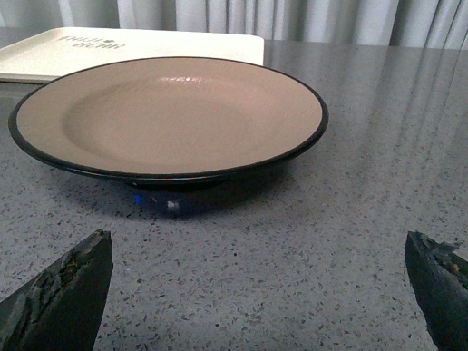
**Give me the side offset to the plate at (153, 120), measured from the fingertips. Use m. Number only. Positive means right.**
-0.067

**tcp to the plate at (153, 120) along the approach axis, how far
Use m. Number only.**
0.210

